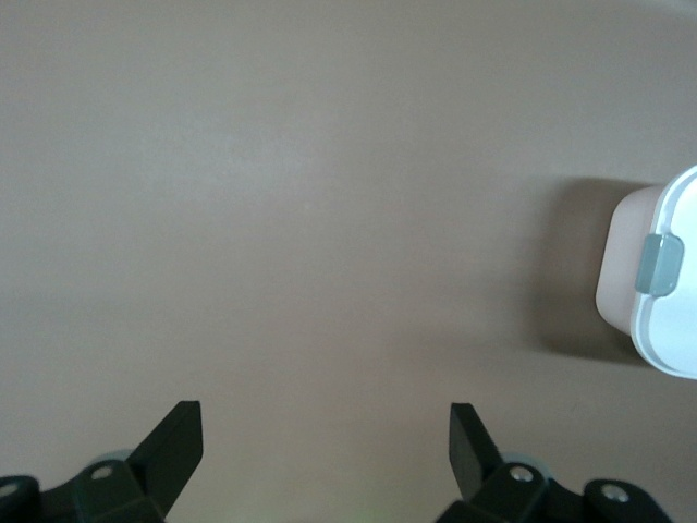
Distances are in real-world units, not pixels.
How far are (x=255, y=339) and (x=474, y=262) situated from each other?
338 mm

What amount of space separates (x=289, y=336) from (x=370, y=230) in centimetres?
19.6

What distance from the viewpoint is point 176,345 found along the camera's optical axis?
0.63m

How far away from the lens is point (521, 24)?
1.858 feet

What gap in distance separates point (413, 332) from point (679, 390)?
15.59 inches

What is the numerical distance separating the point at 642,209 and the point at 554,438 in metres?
0.35

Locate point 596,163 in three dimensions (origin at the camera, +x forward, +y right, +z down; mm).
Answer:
(580, 339, -142)

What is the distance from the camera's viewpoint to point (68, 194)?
610 millimetres

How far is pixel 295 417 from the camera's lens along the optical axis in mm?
636

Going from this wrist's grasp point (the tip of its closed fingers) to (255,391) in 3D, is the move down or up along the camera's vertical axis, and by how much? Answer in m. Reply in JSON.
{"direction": "down", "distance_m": 0.126}

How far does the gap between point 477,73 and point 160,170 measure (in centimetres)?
46.4

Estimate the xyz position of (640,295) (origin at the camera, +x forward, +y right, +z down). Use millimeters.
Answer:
(450, 311, 32)

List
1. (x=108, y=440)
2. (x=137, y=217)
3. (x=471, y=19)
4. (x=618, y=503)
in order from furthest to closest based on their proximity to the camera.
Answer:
(x=108, y=440), (x=137, y=217), (x=471, y=19), (x=618, y=503)

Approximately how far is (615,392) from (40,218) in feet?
2.90

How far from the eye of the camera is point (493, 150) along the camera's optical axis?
583mm

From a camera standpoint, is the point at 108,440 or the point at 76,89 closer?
the point at 76,89

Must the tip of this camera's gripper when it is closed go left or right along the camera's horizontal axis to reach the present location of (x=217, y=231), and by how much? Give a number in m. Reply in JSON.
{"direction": "left", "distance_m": 0.184}

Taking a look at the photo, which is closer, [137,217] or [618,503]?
[618,503]

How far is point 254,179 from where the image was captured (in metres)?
0.60

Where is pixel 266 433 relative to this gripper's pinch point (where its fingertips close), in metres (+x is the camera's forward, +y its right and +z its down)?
(0.476, -0.120, 0.192)

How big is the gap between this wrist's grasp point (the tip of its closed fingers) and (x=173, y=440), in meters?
0.06

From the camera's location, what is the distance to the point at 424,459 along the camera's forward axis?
63.5 cm

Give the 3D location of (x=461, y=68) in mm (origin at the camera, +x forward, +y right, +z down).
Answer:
(573, 149, -271)

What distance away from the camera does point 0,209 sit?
61.6 centimetres

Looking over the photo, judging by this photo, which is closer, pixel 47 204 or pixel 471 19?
pixel 471 19

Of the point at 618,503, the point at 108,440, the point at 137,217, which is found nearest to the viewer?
the point at 618,503

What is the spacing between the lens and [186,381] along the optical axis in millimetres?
635
